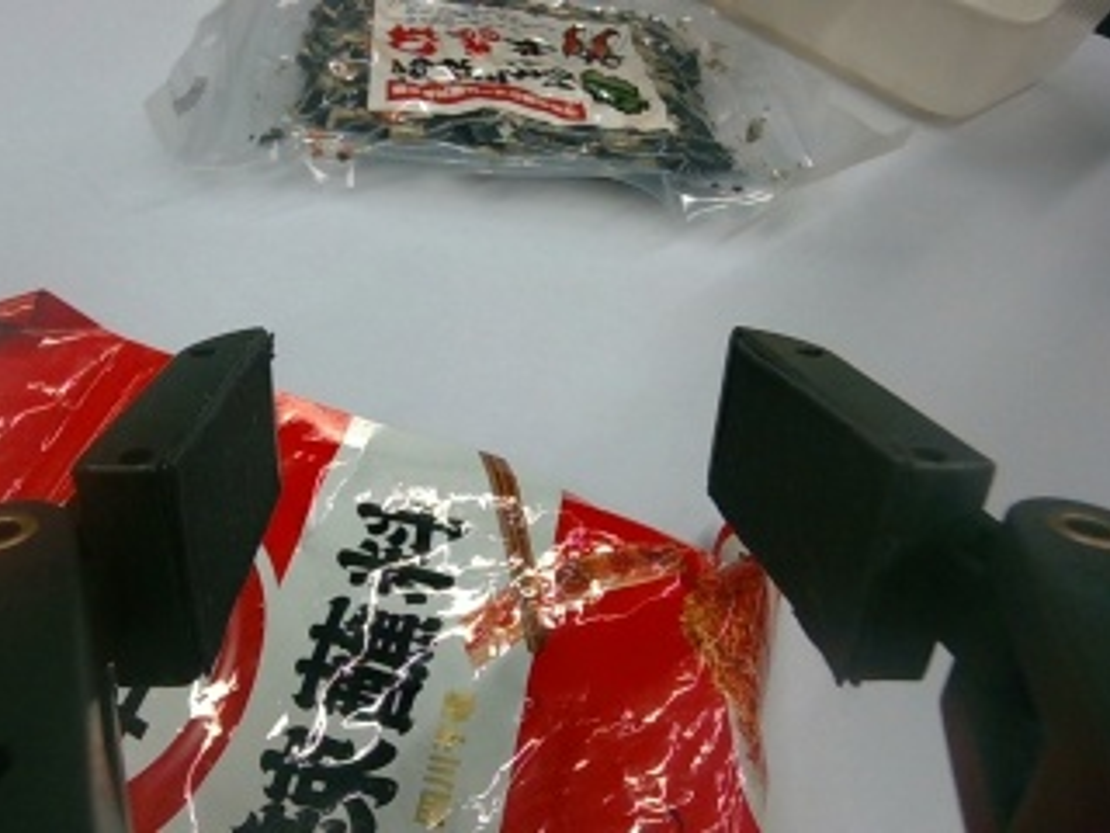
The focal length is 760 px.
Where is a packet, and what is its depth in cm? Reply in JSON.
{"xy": [633, 95], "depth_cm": 30.6}
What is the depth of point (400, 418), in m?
0.21
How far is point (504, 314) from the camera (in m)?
0.24
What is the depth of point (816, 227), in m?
0.30
